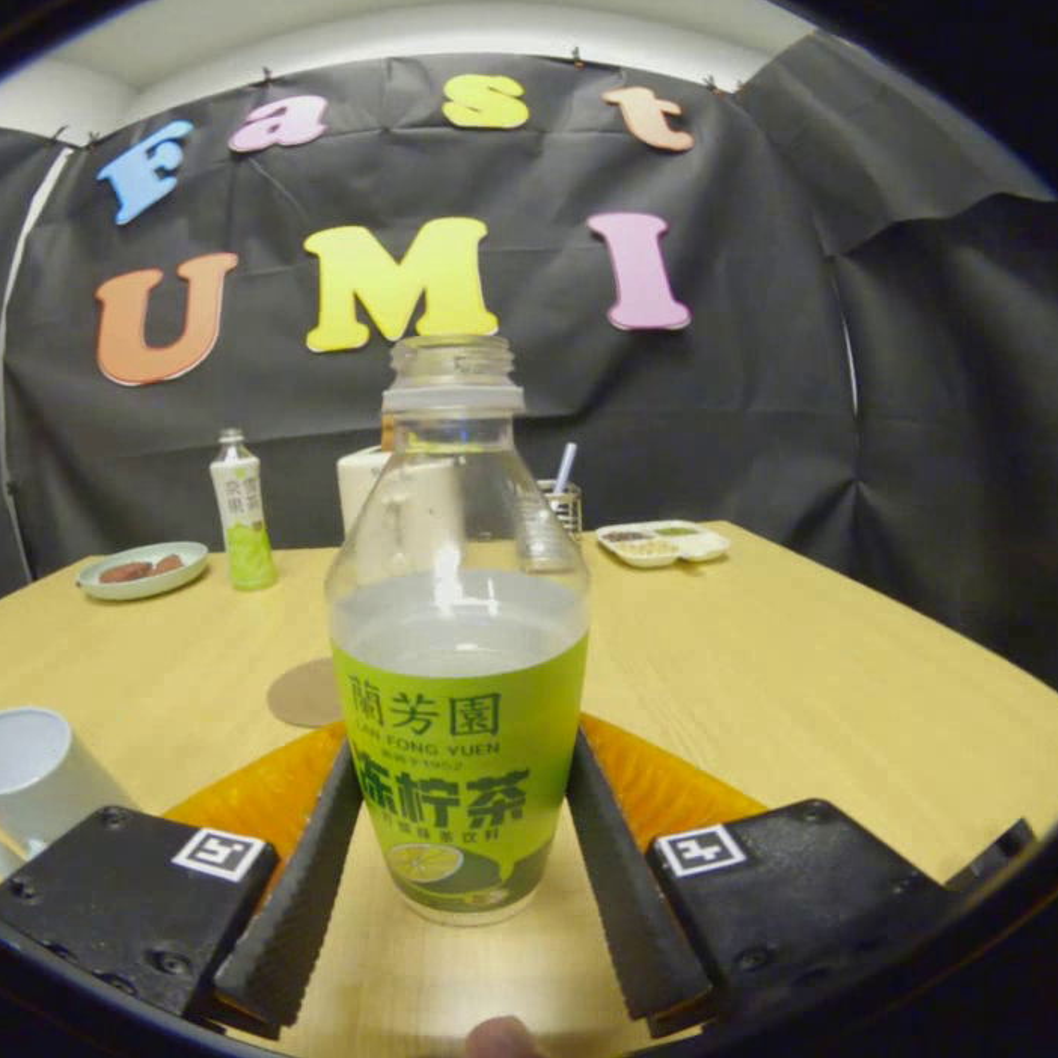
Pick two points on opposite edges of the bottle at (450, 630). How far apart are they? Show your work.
True size ≈ 5.9 cm
Edges: (332, 630), (587, 630)
Apparent size = 587 - 332 = 255 px
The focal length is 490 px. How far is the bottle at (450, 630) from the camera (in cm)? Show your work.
Depth = focal length × true size / apparent size = 490 × 5.9 / 255 = 11.3 cm
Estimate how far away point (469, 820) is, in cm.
10.3
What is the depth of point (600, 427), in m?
0.81
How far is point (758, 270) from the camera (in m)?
0.68
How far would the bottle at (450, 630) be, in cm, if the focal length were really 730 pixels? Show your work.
Depth = focal length × true size / apparent size = 730 × 5.9 / 255 = 16.9 cm
